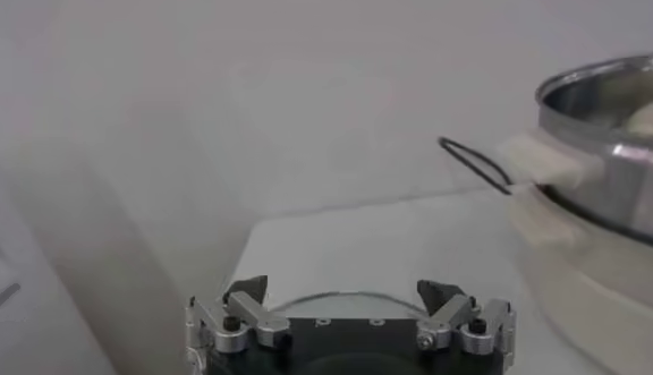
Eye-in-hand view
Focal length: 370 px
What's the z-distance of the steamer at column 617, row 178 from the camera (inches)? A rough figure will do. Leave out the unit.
10
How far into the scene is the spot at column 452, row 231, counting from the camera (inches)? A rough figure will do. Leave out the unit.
22
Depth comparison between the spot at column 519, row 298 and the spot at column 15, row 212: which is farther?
spot at column 15, row 212
